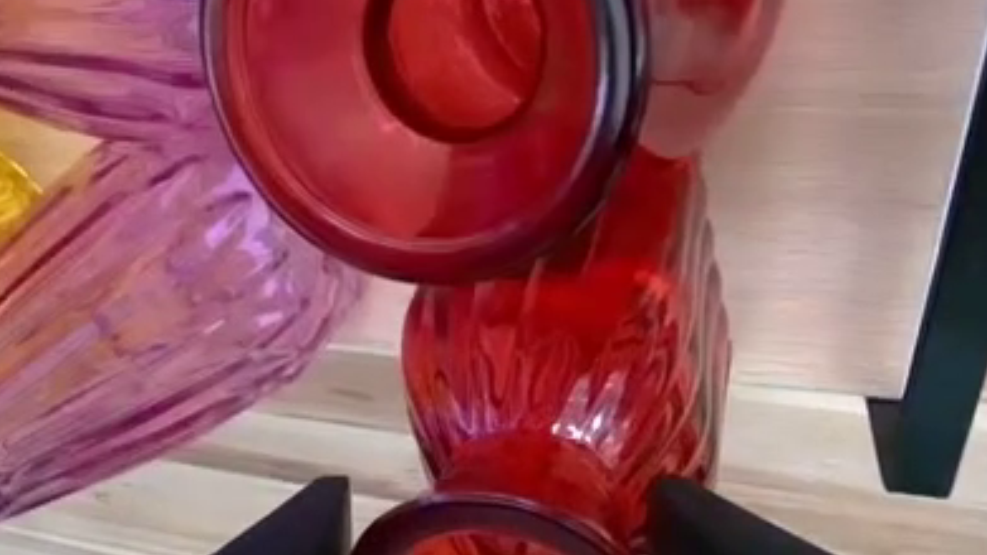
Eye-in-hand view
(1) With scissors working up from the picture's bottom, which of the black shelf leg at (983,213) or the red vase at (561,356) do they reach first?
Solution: the red vase
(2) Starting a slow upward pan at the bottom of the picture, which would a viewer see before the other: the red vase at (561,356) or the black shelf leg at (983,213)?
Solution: the red vase
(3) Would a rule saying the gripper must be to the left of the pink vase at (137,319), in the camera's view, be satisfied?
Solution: no
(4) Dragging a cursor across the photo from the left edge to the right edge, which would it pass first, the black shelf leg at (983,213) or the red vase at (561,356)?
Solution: the red vase
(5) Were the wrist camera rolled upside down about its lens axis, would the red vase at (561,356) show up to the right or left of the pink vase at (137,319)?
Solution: left
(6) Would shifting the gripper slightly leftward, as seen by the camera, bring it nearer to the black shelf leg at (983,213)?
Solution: no
